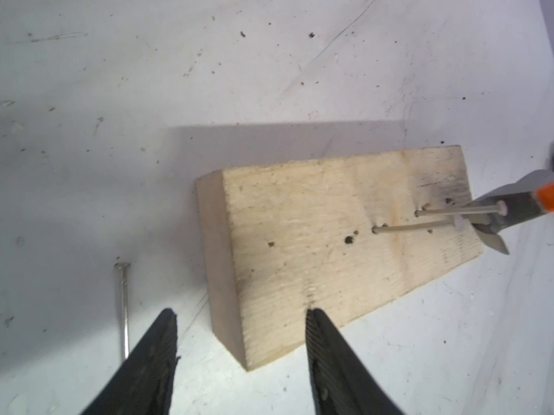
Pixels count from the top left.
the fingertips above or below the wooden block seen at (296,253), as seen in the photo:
below
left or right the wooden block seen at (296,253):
right
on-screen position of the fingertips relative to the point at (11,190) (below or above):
below
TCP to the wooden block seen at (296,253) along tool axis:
4cm
